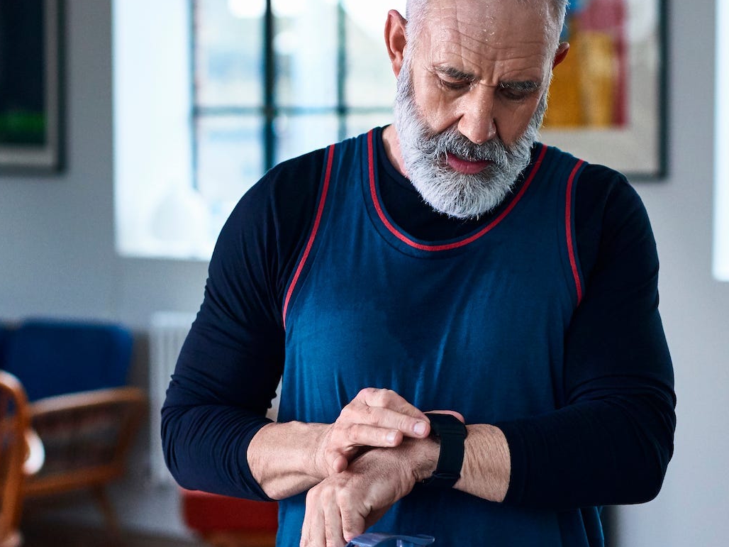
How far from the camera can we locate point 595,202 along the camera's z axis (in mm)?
1741

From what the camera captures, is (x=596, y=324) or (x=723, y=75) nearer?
(x=596, y=324)

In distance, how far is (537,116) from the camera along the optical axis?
1.74 meters

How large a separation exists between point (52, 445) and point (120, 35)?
1665 millimetres

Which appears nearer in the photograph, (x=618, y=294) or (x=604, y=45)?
(x=618, y=294)

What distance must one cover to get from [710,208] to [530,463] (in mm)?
3669

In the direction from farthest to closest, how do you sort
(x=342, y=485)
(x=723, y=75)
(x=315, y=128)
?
(x=315, y=128) > (x=723, y=75) > (x=342, y=485)

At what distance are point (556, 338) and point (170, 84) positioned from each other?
4930 mm

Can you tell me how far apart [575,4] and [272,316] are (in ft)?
12.2

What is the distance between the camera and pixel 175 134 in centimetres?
649

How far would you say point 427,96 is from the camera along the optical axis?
1692mm

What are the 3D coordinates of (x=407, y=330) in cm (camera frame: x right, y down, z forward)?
(5, 6, 172)

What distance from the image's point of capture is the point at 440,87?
1683 mm

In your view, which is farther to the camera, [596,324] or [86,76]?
[86,76]

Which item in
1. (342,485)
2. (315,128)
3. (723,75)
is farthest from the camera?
(315,128)

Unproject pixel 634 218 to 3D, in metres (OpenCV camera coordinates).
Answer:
(0.30, -0.06, 1.75)

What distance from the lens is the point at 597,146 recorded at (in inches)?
208

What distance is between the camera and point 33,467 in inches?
198

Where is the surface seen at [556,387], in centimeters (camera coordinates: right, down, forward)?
(21, 13, 171)

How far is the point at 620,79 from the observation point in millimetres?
5246

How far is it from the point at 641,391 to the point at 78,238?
4.92 meters

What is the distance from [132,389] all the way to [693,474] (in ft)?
7.02

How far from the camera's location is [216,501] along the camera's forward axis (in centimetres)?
495
